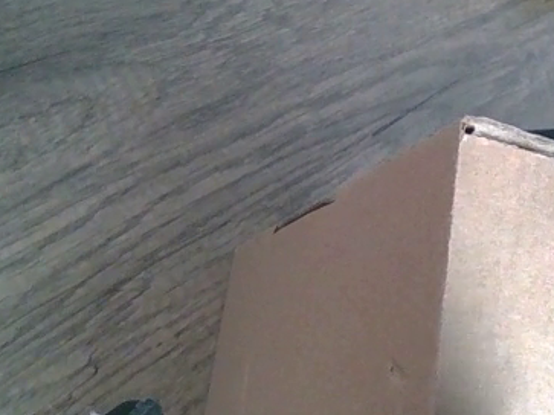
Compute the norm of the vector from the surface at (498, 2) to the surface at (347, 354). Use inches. My estimate is 12.8 inches.
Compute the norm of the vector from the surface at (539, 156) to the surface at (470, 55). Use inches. My estimate is 10.6 inches.
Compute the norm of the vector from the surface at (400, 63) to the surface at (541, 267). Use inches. My estimate is 9.8 inches.
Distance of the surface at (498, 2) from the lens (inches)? The camera is 15.0 inches from the surface at (498, 2).
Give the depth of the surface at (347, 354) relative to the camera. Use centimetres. It's roughly 13.5 centimetres from the lens.
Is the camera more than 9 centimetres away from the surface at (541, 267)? yes
